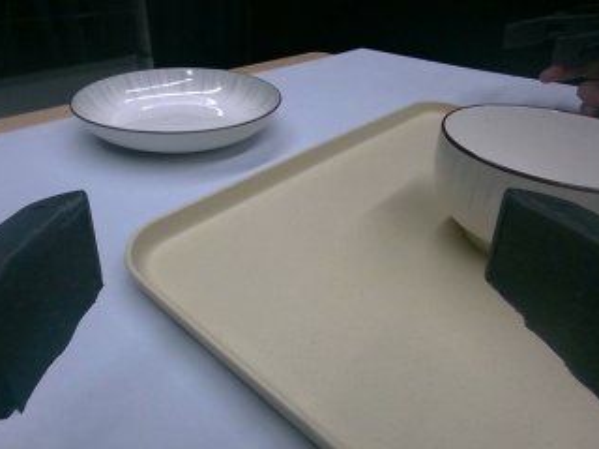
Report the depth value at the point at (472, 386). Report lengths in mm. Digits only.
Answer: 163
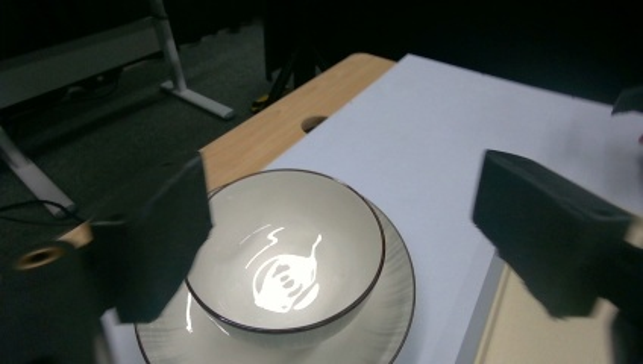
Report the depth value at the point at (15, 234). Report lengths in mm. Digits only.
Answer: 1052
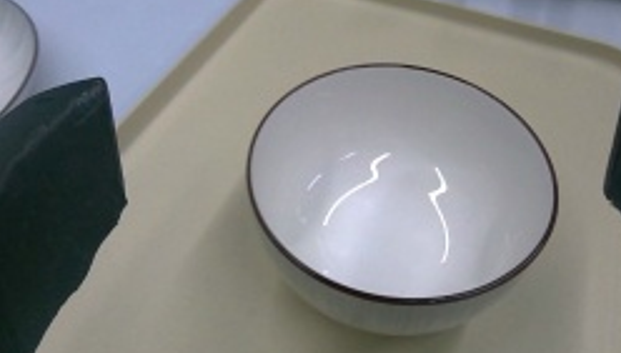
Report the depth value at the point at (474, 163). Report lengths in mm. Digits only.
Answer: 233
